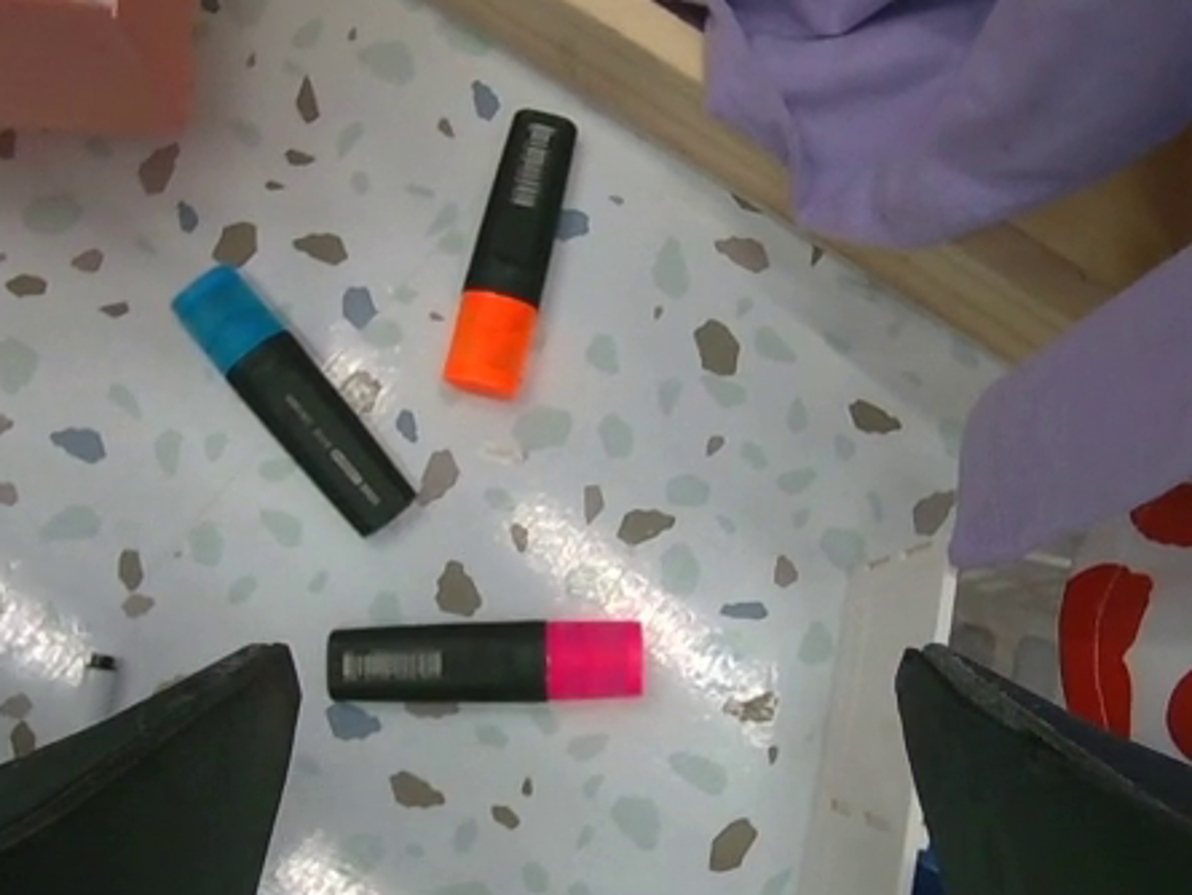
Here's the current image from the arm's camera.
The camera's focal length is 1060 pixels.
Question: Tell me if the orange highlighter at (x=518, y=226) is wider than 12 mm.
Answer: Yes

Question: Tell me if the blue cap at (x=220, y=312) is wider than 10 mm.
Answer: Yes

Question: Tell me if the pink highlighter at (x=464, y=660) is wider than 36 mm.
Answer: No

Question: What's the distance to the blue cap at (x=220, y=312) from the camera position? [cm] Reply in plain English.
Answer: The blue cap at (x=220, y=312) lies at roughly 35.7 cm from the camera.

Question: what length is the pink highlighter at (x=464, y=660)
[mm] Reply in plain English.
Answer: The estimated length of the pink highlighter at (x=464, y=660) is 105 mm.

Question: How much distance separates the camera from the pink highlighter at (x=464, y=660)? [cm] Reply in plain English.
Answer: The depth of the pink highlighter at (x=464, y=660) is 34.8 cm.

